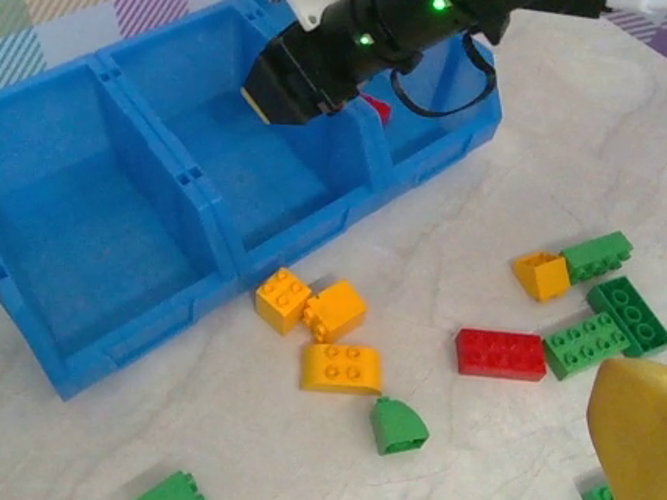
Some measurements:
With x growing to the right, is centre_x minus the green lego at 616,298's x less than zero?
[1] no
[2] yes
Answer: [2] yes
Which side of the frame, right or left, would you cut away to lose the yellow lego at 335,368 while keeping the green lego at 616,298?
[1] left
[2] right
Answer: [1] left
